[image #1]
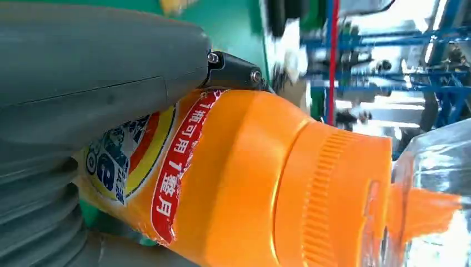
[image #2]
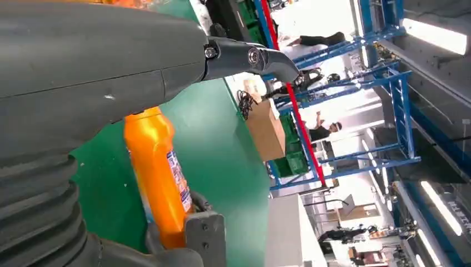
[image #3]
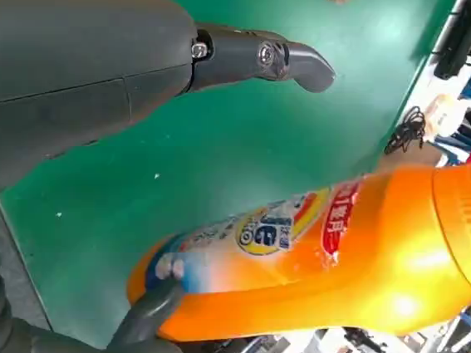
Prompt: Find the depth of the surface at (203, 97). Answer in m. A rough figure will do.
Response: Around 0.33 meters.

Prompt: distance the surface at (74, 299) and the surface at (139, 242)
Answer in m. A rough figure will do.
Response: Around 0.08 meters.

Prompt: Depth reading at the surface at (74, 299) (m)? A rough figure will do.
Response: Around 0.36 meters.

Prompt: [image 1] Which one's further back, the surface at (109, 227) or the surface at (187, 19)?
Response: The surface at (187, 19).

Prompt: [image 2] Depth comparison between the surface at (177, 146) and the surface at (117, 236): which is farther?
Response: The surface at (177, 146).

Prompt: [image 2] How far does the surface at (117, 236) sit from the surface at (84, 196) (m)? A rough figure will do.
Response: Around 0.07 meters.

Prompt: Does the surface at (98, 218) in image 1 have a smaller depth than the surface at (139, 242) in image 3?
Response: Yes.

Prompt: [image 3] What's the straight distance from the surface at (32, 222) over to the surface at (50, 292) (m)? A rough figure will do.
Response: Around 0.09 meters.

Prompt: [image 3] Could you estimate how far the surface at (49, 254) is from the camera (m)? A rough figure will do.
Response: Around 0.30 meters.

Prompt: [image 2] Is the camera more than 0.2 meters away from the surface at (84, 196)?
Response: Yes.

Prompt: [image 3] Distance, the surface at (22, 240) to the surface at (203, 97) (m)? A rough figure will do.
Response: Around 0.19 meters.

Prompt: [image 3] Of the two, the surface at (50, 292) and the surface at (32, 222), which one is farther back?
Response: The surface at (50, 292).

